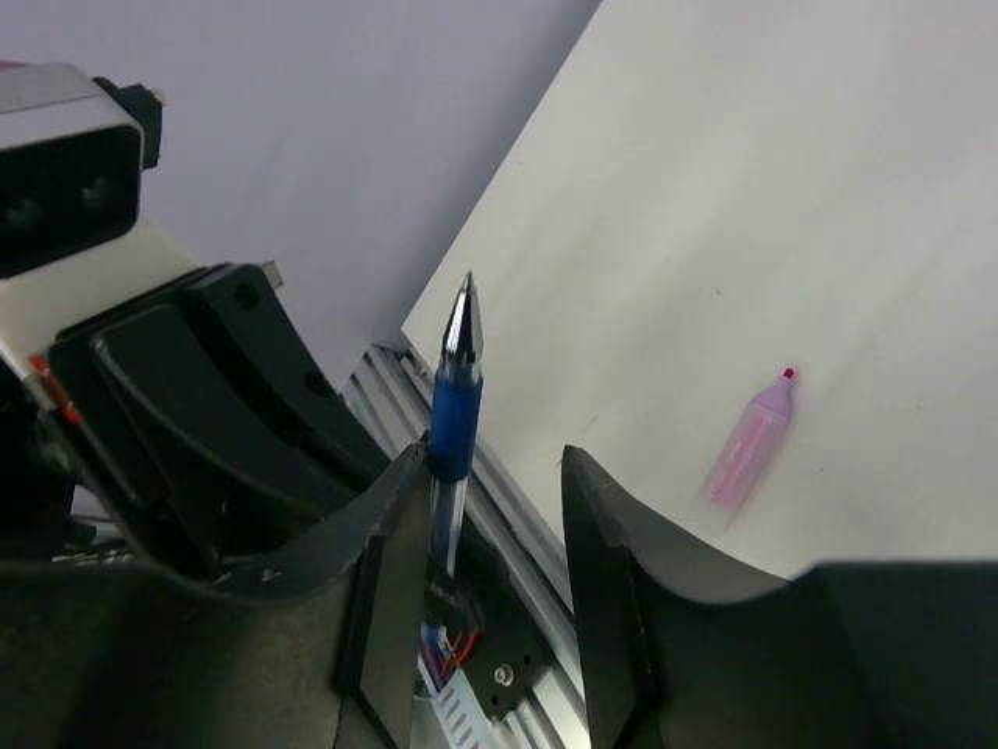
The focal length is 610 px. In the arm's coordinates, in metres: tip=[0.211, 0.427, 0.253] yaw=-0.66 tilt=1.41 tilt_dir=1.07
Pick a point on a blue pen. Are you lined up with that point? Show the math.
Blue pen: pixel (459, 373)
Going straight down, the gripper lands at: (498, 460)
Error right in the image ≈ 0.014 m (measured in the arm's xy plane; from this camera angle, the point appears left of the landing spot)
Error up in the image ≈ 0.010 m
Image right, in the arm's axes = (cos(yaw), sin(yaw)) = (cos(-0.66), sin(-0.66)) = (0.790, -0.613)
Image up, in the arm's axes = (-sin(yaw), cos(yaw)) = (0.613, 0.790)
Move = error right · image right + error up · image up = 0.014 · (0.790, -0.613) + 0.010 · (0.613, 0.790) = (0.017, -0.001) m
Target = tip + move = (0.211, 0.427) + (0.017, -0.001) = (0.228, 0.426) m
Length of the move = √(0.017² + (-0.001)²) = 0.017 m
Lined up (within 0.02 m)? 0.017 < 0.02, so yes
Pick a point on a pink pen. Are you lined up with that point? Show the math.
Pink pen: pixel (757, 436)
Going straight down, the gripper lands at: (498, 460)
Error right in the image ≈ -0.022 m (measured in the arm's xy plane; from this camera angle, the point appears right of the landing spot)
Error up in the image ≈ 0.075 m
Image right, in the arm's axes = (cos(yaw), sin(yaw)) = (cos(-0.66), sin(-0.66)) = (0.790, -0.613)
Image up, in the arm's axes = (-sin(yaw), cos(yaw)) = (0.613, 0.790)
Move = error right · image right + error up · image up = -0.022 · (0.790, -0.613) + 0.075 · (0.613, 0.790) = (0.029, 0.073) m
Target = tip + move = (0.211, 0.427) + (0.029, 0.073) = (0.240, 0.500) m
Length of the move = √(0.029² + 0.073²) = 0.079 m
Lined up (within 0.02 m)? 0.079 ≥ 0.02, so no
